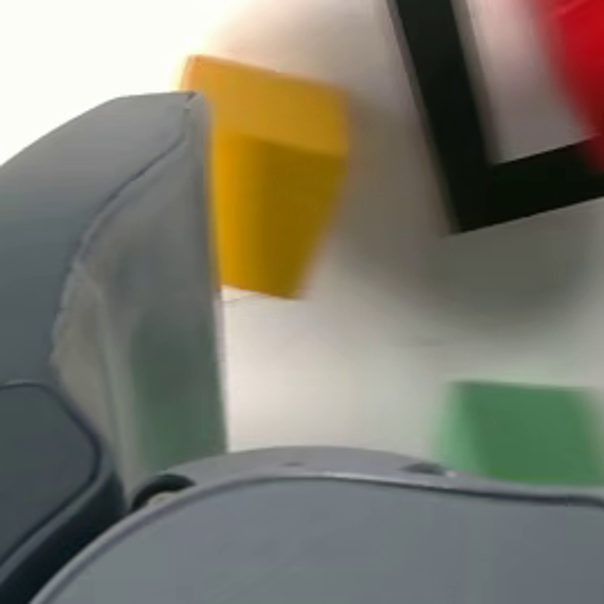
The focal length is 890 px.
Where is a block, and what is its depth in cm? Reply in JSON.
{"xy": [281, 125], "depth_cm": 19.9}
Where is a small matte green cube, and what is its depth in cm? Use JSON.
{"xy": [507, 430], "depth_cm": 25.5}
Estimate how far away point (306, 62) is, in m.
0.224
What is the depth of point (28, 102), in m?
0.236
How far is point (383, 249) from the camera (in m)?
0.249
